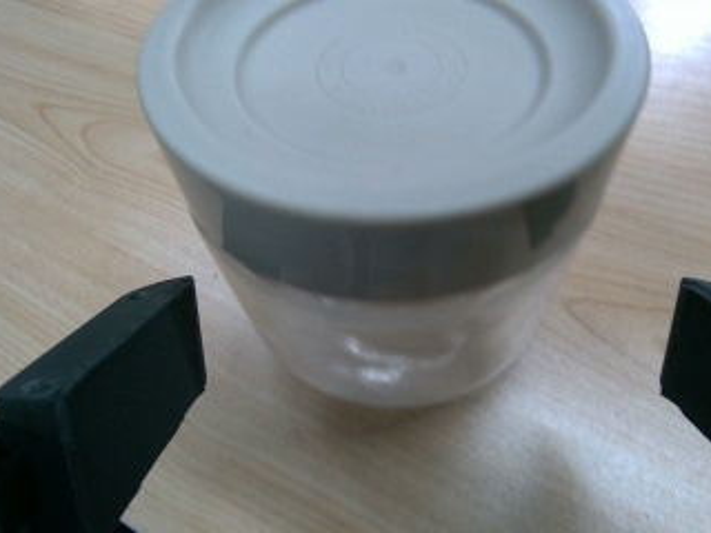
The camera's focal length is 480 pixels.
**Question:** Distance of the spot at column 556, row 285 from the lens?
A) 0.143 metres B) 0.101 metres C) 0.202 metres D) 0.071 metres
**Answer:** A

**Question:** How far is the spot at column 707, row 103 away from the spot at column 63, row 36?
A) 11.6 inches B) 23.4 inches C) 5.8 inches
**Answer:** A

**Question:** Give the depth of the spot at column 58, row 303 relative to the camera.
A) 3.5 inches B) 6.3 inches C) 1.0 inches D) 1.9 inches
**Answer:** B

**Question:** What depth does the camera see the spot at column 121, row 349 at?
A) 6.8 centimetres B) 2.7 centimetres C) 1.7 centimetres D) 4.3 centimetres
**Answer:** A

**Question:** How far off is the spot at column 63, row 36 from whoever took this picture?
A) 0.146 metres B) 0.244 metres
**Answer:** B

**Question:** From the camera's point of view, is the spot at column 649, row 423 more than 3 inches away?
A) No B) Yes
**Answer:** B

